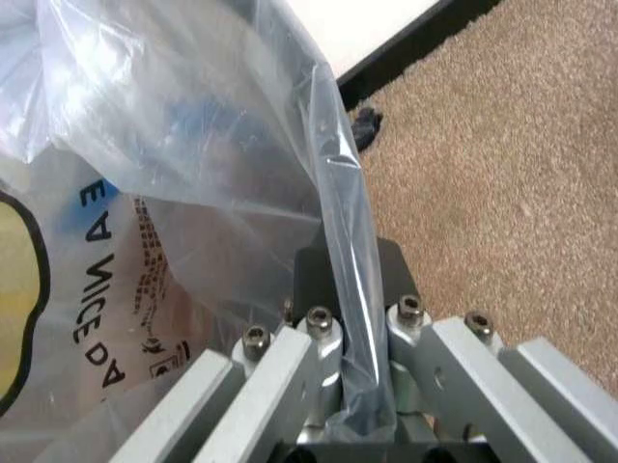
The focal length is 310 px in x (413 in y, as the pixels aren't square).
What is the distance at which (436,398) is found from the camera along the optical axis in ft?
0.27

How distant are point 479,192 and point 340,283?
32.9 centimetres

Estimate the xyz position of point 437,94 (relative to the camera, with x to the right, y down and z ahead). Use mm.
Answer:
(176, -140, 417)

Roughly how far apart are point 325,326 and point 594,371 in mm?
314

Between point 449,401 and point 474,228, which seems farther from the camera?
point 474,228

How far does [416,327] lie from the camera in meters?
0.09

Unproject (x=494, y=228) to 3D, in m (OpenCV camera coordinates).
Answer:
(0.207, -0.005, 0.343)

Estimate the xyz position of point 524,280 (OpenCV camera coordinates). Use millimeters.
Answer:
(222, 35, 316)

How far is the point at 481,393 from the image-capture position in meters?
0.07

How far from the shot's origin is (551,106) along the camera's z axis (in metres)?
0.35

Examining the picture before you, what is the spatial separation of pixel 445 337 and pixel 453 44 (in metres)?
0.44

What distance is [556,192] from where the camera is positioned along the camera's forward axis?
0.32 m

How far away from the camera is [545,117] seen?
34.8cm

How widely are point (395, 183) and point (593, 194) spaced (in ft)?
0.65

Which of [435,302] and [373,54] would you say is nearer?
[435,302]

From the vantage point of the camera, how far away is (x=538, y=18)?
38.0 cm

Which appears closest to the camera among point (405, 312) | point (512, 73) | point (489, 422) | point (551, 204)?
point (489, 422)

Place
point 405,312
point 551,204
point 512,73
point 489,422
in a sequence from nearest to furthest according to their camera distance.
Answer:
1. point 489,422
2. point 405,312
3. point 551,204
4. point 512,73

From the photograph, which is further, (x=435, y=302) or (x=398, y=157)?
(x=398, y=157)

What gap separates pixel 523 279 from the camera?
31.7 centimetres

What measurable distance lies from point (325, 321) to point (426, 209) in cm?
32.9

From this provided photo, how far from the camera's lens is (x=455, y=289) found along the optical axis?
34.4 centimetres

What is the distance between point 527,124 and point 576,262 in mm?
127
